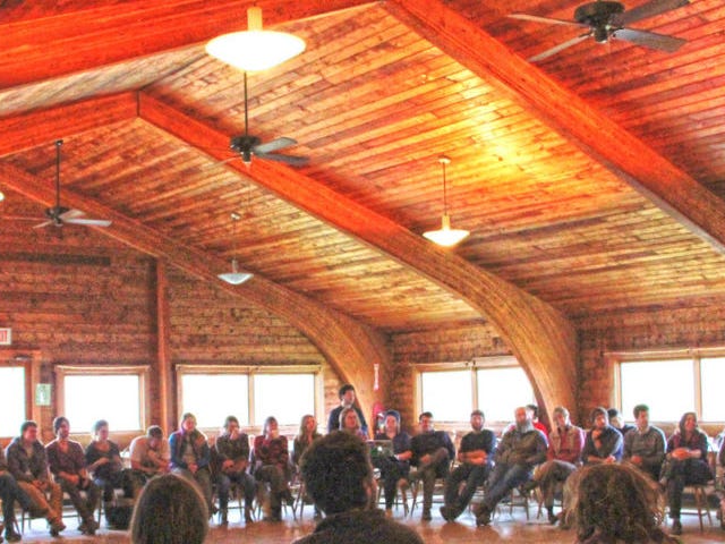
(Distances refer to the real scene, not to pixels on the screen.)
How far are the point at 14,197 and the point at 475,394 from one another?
21.0ft

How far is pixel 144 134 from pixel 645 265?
5.25 metres

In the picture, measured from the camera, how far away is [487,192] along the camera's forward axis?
477 inches

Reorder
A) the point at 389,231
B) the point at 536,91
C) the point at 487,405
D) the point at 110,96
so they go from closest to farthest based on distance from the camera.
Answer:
the point at 536,91 → the point at 110,96 → the point at 389,231 → the point at 487,405

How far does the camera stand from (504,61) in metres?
9.32

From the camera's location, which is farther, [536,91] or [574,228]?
[574,228]

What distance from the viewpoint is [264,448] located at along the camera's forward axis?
12486 millimetres

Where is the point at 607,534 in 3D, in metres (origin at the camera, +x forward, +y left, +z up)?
(2.66, -0.51, -0.54)

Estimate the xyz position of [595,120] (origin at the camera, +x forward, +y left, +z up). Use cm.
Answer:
(1011, -183, 119)

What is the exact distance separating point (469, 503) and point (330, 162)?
143 inches

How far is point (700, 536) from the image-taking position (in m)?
9.86

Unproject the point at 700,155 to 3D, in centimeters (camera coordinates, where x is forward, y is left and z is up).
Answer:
(1052, -275, 95)

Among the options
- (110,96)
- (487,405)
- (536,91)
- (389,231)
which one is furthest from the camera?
(487,405)

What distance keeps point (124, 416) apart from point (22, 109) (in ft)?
20.7

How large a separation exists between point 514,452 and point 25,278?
6.80 meters

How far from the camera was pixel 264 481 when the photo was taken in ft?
40.6

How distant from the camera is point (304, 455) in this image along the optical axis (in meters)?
2.64

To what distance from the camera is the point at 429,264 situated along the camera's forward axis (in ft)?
46.1

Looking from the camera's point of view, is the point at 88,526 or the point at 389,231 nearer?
the point at 88,526

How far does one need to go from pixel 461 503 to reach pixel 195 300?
615 cm

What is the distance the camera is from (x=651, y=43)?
719 cm

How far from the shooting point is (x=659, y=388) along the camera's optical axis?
14.7 meters

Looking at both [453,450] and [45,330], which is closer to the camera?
[453,450]
